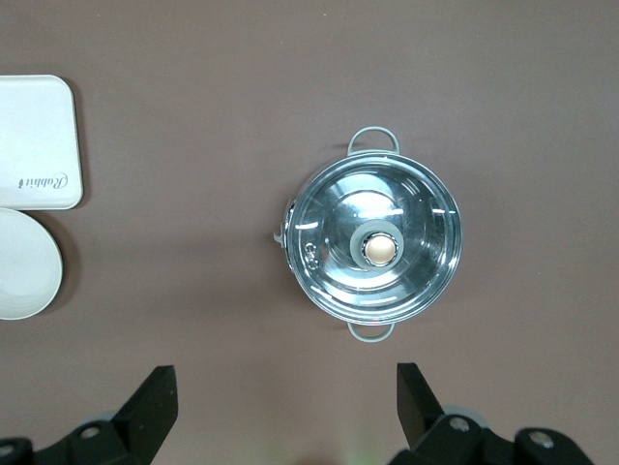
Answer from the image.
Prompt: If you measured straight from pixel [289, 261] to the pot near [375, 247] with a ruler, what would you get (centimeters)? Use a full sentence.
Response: The straight-line distance between pixel [289, 261] and the pot near [375, 247] is 14.3 centimeters.

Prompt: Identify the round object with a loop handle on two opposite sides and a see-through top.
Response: It is a pot with a clear lid.

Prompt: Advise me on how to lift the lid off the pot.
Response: Grip the round knob at the centre of the lid and lift it straight up, keeping it level because it looks like glass.

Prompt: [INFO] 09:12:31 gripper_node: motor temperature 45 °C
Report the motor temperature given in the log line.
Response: The logged motor temperature is 45 °C.

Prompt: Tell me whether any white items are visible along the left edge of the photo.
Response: Yes, there are white items along the left edge.

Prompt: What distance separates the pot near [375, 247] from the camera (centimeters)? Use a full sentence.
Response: The camera sees the pot near [375, 247] at a depth of 47.5 centimeters.

